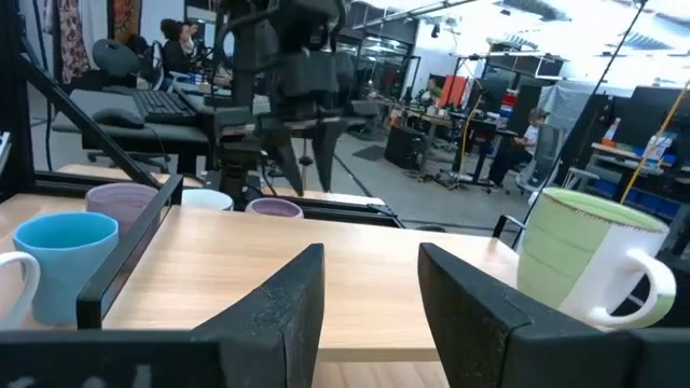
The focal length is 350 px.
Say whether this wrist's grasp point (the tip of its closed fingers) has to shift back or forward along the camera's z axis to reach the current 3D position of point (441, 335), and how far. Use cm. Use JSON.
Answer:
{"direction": "back", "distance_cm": 2.2}

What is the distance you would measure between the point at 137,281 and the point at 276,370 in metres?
0.236

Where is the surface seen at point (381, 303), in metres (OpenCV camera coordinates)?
(0.032, 0.088, 0.285)

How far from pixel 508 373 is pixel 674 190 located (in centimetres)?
303.2

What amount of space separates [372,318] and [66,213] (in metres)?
0.364

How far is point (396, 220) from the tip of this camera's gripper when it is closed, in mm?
684

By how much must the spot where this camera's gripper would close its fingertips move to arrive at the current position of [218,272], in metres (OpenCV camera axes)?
(-0.109, 0.043, 0.169)

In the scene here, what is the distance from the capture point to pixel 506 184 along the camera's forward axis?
3.984m

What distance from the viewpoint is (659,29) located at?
386.7cm

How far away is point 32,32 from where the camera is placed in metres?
0.554

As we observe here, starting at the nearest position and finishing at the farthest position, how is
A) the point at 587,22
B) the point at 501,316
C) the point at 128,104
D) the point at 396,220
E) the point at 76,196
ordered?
1. the point at 501,316
2. the point at 76,196
3. the point at 396,220
4. the point at 128,104
5. the point at 587,22

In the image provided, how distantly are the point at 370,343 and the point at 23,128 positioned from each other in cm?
67.1

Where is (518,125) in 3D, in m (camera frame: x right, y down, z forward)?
(2.109, -0.837, 4.166)

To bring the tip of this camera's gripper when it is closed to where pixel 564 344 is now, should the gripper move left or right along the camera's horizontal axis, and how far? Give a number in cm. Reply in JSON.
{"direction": "right", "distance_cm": 2.0}

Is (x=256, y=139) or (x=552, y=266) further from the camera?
(x=256, y=139)

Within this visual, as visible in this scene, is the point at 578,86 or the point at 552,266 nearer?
the point at 552,266

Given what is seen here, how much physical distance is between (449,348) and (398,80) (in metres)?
4.900

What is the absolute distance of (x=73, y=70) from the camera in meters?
3.152

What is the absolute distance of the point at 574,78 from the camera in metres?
4.260

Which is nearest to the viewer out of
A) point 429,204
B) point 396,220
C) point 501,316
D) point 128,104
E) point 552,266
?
point 501,316

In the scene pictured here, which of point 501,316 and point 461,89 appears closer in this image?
point 501,316

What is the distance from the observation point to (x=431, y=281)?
9.3cm

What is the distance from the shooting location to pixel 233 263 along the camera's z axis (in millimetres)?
293

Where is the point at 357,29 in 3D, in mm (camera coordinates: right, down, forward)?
(204, -2191, 4602)

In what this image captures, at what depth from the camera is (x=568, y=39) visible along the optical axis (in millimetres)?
4173

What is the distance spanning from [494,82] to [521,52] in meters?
0.479

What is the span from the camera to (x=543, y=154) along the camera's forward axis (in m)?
3.120
